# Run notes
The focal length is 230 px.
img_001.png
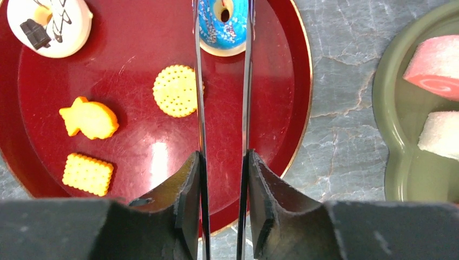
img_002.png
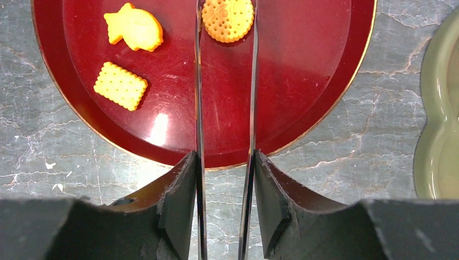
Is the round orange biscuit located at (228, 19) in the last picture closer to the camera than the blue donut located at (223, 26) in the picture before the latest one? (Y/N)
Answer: N
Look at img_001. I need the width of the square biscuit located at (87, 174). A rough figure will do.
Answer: 3cm
